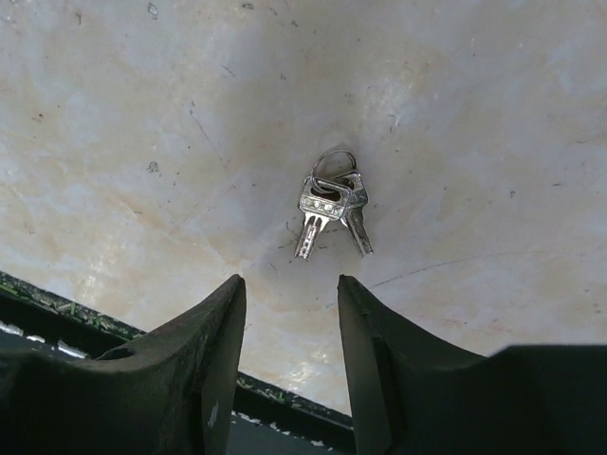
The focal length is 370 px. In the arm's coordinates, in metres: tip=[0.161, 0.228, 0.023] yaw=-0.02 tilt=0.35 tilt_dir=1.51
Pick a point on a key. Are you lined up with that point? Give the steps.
Key: at (319, 208)
Going straight down, the gripper lands at: (294, 259)
Gap right in the image ≈ 0.009 m
Gap up in the image ≈ 0.026 m
Image right, in the arm's axes = (cos(yaw), sin(yaw)) = (cos(-0.02), sin(-0.02)) = (1.000, -0.020)
Image up, in the arm's axes = (-sin(yaw), cos(yaw)) = (0.020, 1.000)
Move = gap right · image right + gap up · image up = 0.009 · (1.000, -0.020) + 0.026 · (0.020, 1.000) = (0.010, 0.026) m
Goal = tip + move = (0.161, 0.228) + (0.010, 0.026) = (0.171, 0.254) m
Length of the move = √(0.010² + 0.026²) = 0.028 m
Lined up (within 0.02 m)? 0.028 ≥ 0.02, so no
